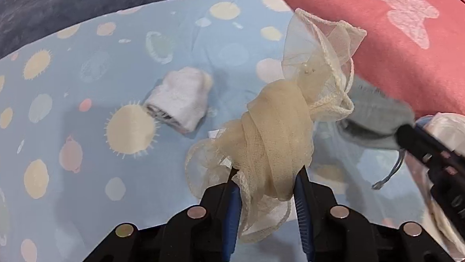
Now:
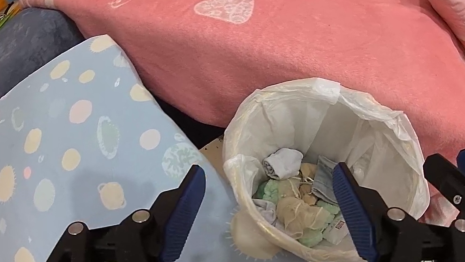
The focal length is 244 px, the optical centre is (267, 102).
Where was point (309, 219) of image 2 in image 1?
hidden
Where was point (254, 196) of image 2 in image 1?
hidden
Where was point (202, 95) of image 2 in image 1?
hidden
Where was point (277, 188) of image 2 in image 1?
hidden
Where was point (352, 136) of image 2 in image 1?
out of view
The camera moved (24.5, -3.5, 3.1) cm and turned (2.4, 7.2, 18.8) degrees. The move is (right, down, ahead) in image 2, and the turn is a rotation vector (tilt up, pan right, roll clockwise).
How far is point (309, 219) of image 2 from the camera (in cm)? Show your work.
In image 1: hidden, so can't triangulate
Depth ≈ 33.2 cm
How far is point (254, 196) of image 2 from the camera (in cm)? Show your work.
In image 1: hidden, so can't triangulate
Depth ≈ 44.6 cm
